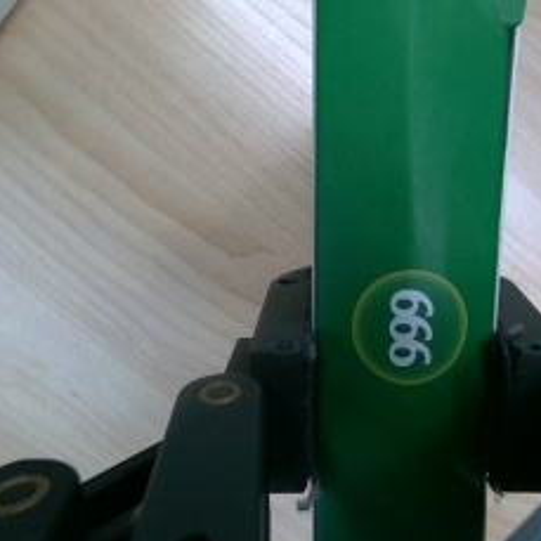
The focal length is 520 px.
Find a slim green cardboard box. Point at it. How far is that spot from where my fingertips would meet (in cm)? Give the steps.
Where the fingertips would meet: at (386, 313), depth ~ 11.2 cm
Slim green cardboard box: at (412, 53), depth ~ 7.4 cm
Ahead = object depth - fingertip depth = 7.4 - 11.2 = -3.8 cm
Right of the fingertips ~ 0.1 cm
Down from the fingertips ~ -4.0 cm
Straight-line distance = sqrt(ahead**2 + right**2 + down**2) = sqrt((-3.8)**2 + 0.1**2 + (-4.0)**2) = 5.5 cm
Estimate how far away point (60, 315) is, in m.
0.23
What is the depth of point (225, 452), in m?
0.06
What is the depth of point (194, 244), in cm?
22.7
